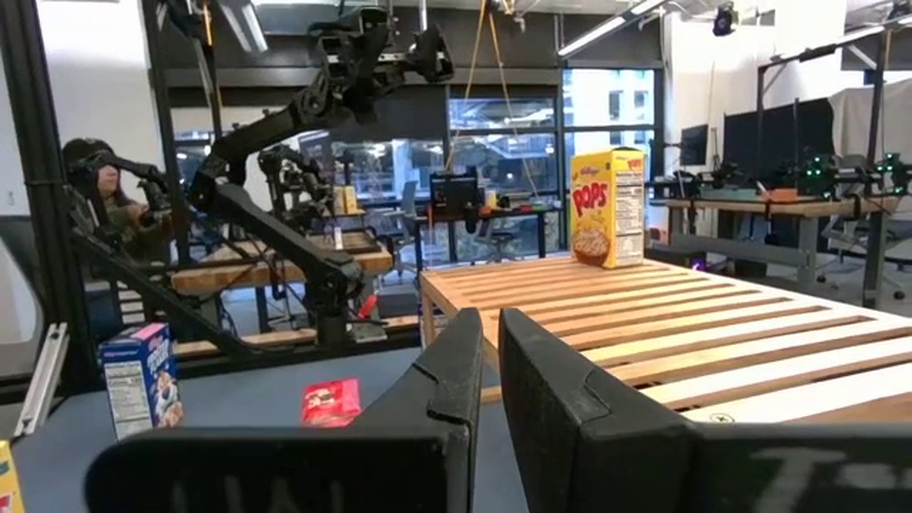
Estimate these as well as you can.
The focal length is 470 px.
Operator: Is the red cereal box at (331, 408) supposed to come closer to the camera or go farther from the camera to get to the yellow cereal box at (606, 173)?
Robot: farther
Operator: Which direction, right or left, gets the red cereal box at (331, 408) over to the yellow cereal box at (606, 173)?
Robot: right
